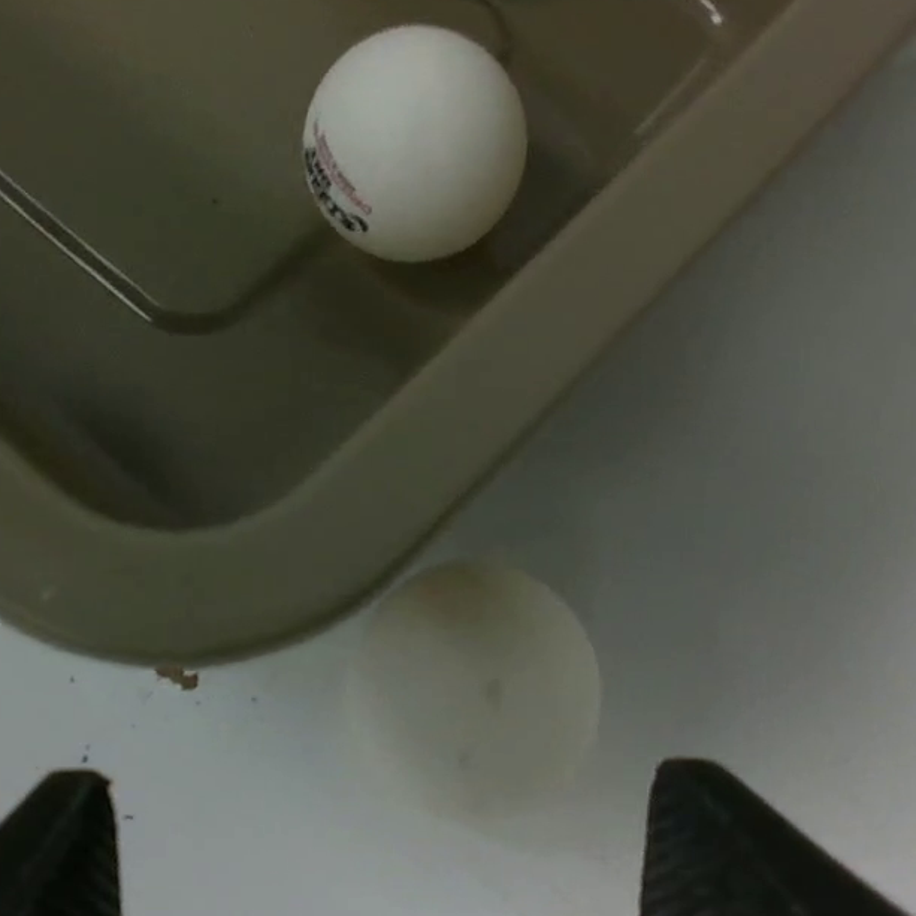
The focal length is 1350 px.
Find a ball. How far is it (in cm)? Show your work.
Position in the image: (475, 686)
Opposite edges: (392, 776), (566, 603)
Apparent span = sqrt((566 - 392)^2 + (776 - 603)^2) = 245 px
Physical span: about 3.9 cm
Distance from the camera = focal length * physical span / apparent span = 1350 * 3.9 / 245 = 21.5 cm
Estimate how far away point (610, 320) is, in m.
0.155
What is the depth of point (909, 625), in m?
0.248
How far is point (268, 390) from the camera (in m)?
0.251
